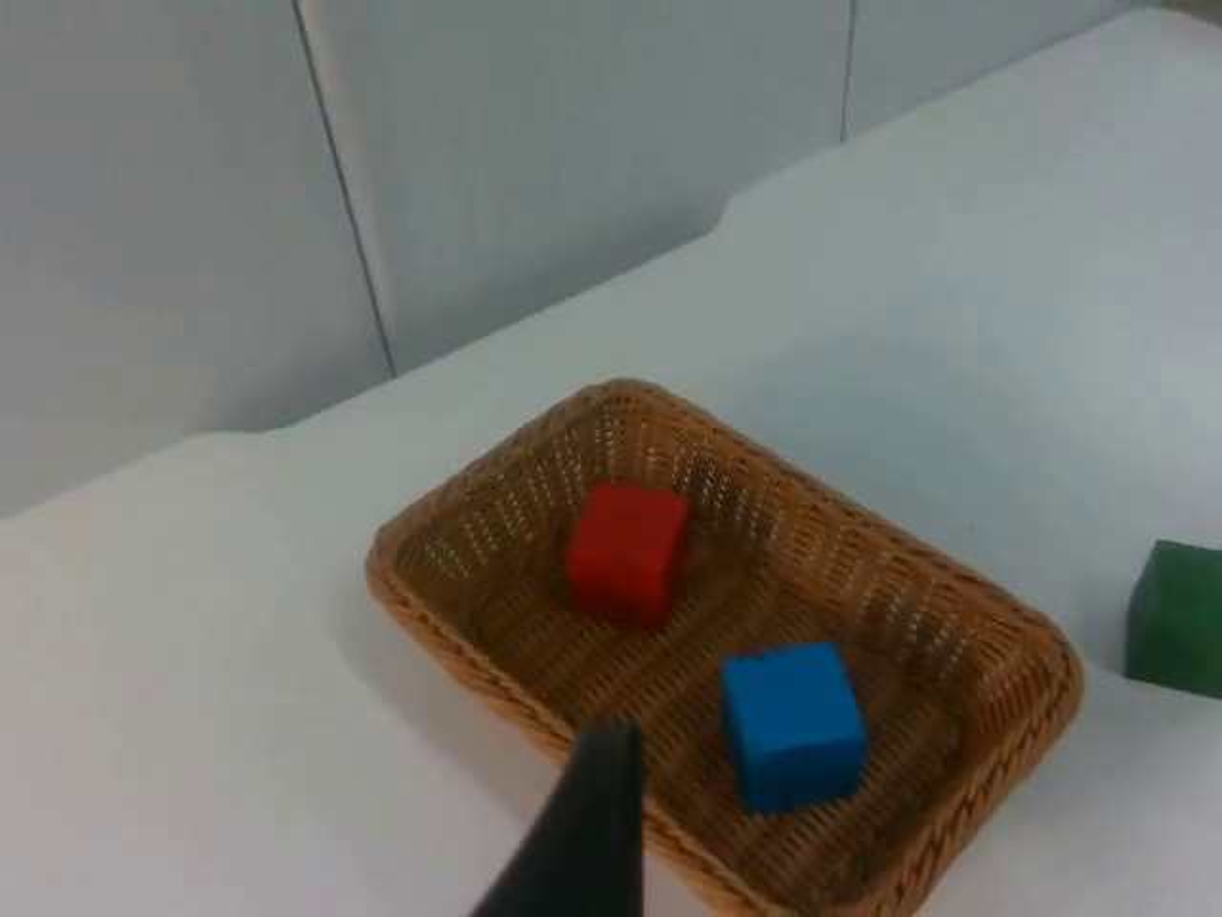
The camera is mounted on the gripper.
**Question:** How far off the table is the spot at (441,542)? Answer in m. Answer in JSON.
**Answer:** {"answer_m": 0.050}

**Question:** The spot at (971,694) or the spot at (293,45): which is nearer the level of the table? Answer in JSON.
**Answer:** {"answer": "spot at (971,694)"}

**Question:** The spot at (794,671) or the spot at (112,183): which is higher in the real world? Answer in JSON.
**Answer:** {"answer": "spot at (112,183)"}

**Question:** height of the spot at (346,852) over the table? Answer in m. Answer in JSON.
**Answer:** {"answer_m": 0.000}

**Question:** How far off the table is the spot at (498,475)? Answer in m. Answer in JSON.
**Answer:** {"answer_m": 0.063}

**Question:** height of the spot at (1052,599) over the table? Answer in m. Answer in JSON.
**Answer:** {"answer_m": 0.000}

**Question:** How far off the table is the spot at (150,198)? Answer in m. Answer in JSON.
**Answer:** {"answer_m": 0.156}

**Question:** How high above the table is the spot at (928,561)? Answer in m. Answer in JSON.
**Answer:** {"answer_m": 0.065}

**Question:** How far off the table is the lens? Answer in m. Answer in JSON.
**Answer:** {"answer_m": 0.486}

